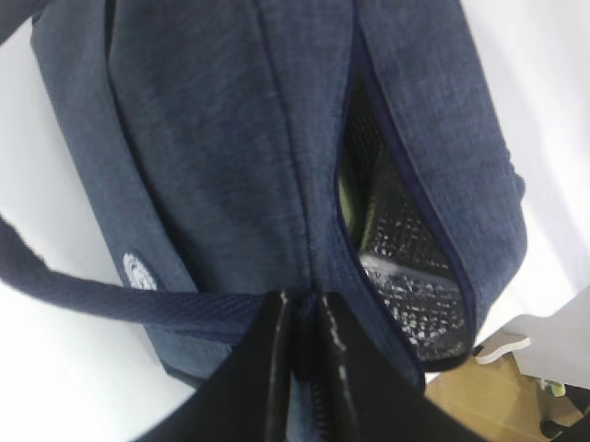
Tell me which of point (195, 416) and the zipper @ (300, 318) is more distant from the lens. The zipper @ (300, 318)
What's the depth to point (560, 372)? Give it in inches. Around 40.1in
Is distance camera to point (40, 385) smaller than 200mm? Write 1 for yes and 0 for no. 0
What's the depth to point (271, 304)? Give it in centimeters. Around 10.7cm
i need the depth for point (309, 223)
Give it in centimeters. Around 11.2cm
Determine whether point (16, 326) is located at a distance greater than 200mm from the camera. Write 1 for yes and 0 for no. 1
